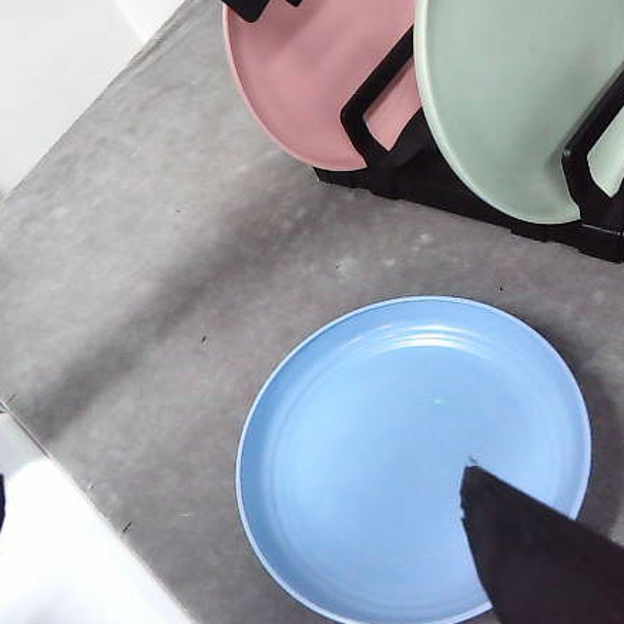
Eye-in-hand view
Query: Which half of the picture (right or left) would you mask so that the part of the pale green plate at x=512, y=67 stays visible?
Result: left
Query: To slip past the blue plate at x=416, y=388 without contact, should the gripper travel along the right or left part of the frame?
Result: left
